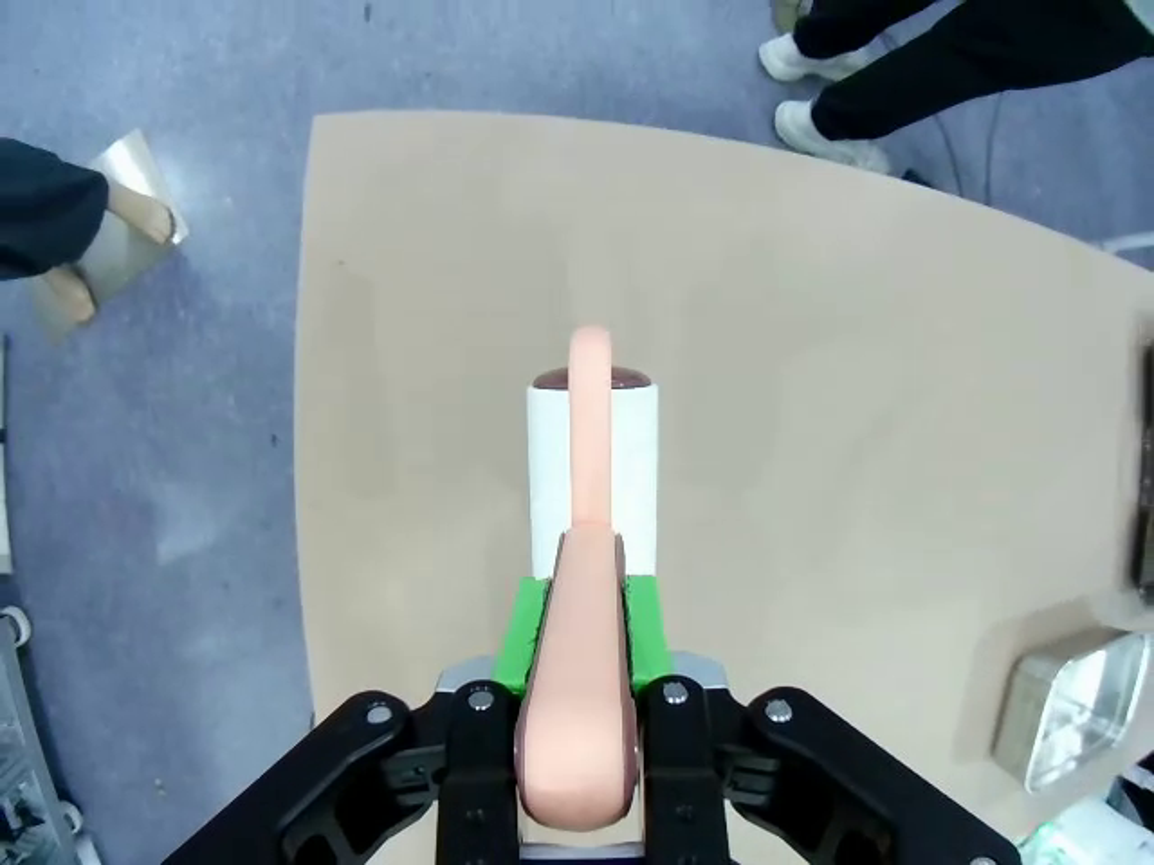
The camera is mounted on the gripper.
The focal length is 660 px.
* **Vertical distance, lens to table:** 33.8 cm
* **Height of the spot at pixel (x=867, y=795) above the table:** 26.8 cm
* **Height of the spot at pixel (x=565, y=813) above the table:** 24.3 cm
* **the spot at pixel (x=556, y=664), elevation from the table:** 22.0 cm
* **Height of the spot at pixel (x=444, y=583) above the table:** 0.0 cm
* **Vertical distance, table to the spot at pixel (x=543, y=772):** 24.0 cm
